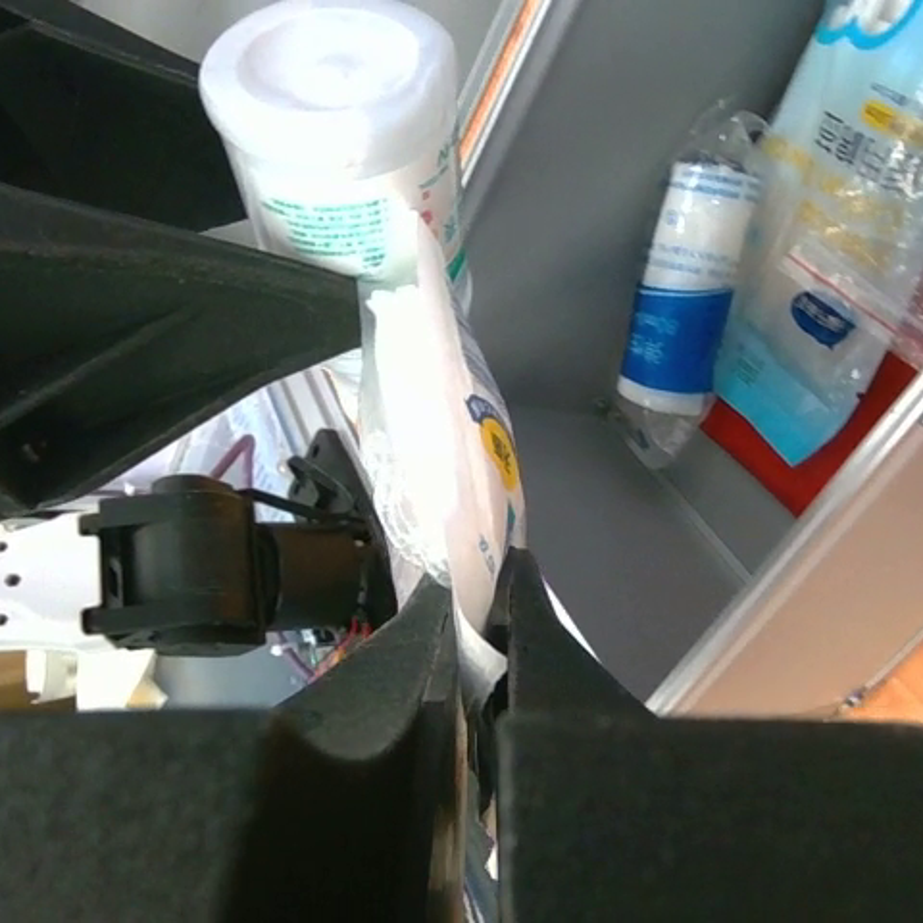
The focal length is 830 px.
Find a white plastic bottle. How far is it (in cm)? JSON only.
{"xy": [329, 75], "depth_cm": 14.5}
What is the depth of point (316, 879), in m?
0.042
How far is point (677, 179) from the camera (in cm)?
27.0
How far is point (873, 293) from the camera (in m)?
0.243
